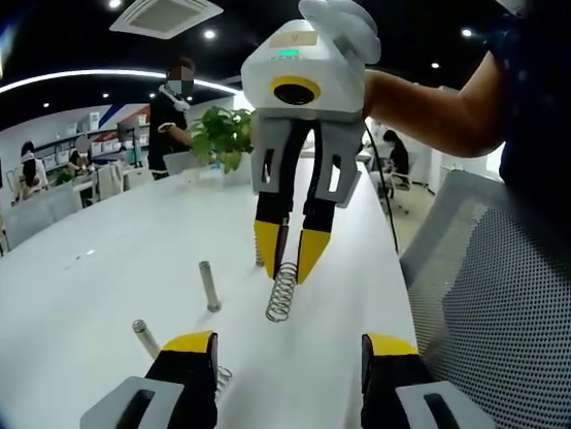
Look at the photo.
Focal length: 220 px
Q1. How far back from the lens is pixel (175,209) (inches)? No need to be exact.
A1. 22 in.

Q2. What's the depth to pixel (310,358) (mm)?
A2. 155 mm.

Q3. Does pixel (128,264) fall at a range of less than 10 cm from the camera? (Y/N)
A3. N.

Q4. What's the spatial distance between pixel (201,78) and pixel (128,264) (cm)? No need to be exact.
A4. 543 cm.

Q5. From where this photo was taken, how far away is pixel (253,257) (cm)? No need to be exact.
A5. 32 cm.

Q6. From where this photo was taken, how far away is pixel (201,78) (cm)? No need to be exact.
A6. 420 cm.

